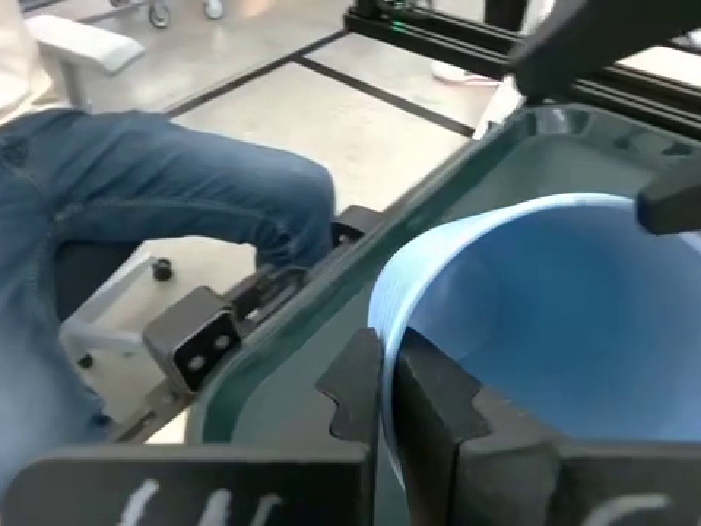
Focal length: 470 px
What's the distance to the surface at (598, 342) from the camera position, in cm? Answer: 13.8
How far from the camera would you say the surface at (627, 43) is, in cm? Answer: 12.7
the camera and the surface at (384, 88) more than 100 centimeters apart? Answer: yes
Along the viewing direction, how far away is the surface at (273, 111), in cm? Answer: 210.9
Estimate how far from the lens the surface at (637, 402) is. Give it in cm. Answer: 12.3
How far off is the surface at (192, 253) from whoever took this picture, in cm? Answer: 151.1
